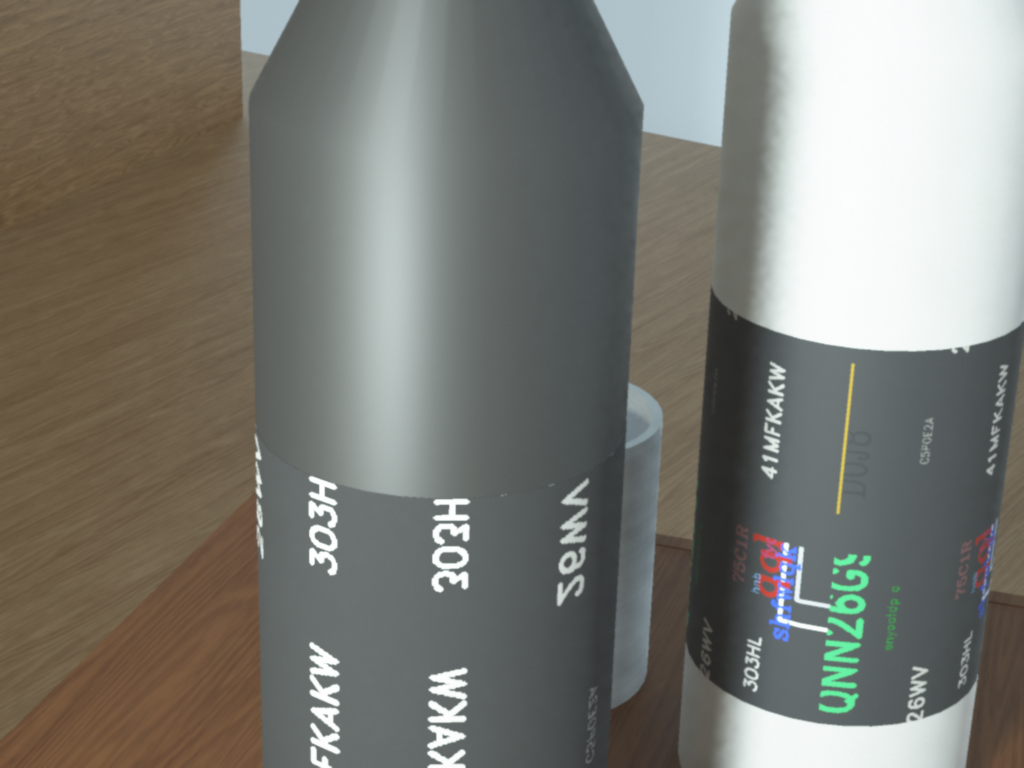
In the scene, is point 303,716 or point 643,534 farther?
point 643,534

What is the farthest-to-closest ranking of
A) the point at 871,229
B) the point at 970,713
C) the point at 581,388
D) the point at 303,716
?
1. the point at 970,713
2. the point at 871,229
3. the point at 303,716
4. the point at 581,388

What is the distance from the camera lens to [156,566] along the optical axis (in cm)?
322.4

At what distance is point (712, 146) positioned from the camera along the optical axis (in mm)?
5524

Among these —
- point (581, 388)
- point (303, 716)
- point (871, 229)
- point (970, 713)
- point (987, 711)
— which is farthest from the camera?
point (987, 711)

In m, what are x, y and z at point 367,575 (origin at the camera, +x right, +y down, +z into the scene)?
(-0.032, 0.043, 0.452)

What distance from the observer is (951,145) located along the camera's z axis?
1.672ft

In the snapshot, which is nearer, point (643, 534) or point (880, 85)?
point (880, 85)

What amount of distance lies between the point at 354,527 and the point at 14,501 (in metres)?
3.084

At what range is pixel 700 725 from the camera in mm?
605

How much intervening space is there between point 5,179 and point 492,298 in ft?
14.513

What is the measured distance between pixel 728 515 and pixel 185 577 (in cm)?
23.9

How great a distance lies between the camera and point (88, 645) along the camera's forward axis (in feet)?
9.820

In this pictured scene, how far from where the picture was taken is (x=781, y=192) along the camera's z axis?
52.7cm

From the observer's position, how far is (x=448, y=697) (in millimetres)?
462

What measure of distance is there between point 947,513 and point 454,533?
0.171 m

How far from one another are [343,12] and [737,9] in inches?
5.95

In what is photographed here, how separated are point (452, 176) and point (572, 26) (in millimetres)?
43

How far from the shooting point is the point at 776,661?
1.883 ft

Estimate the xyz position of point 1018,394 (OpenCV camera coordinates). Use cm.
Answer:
(99.4, 2.1, 397.8)

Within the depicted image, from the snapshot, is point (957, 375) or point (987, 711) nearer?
point (957, 375)

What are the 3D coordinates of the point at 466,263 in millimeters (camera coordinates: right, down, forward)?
(-9, -25, 421)

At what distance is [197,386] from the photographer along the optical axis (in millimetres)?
3897
